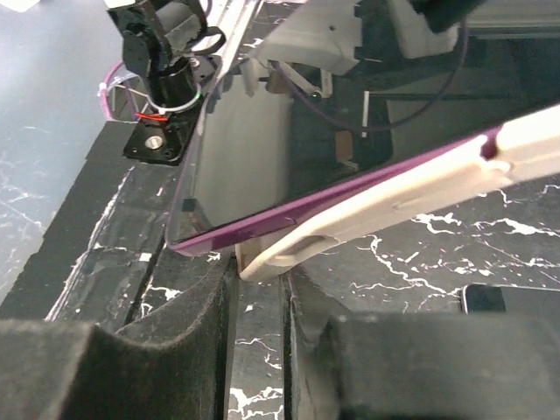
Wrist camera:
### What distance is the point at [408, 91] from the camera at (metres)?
About 0.061 metres from the camera.

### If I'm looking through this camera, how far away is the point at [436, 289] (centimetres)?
About 33.9 centimetres from the camera.

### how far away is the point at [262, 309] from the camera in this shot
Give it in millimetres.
That's 333 millimetres.

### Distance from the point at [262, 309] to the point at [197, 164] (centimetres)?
That's roughly 23.0 centimetres.

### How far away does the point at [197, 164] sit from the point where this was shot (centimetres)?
Roughly 12.8 centimetres from the viewpoint.

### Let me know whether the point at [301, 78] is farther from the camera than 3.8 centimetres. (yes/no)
Yes.

